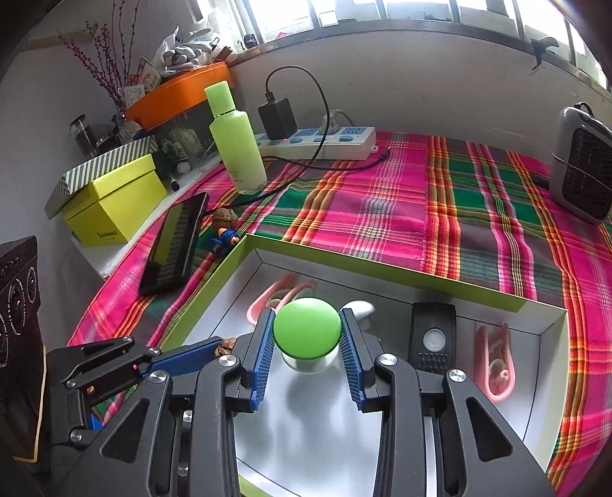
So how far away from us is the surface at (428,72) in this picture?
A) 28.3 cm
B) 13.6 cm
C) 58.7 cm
A
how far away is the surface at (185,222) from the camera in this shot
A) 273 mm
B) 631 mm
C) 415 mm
A
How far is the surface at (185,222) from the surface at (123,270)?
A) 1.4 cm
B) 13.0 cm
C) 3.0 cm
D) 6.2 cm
B
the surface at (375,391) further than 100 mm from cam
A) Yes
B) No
B
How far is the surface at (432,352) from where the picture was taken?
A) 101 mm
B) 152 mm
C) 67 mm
A
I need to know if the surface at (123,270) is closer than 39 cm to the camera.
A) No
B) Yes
B
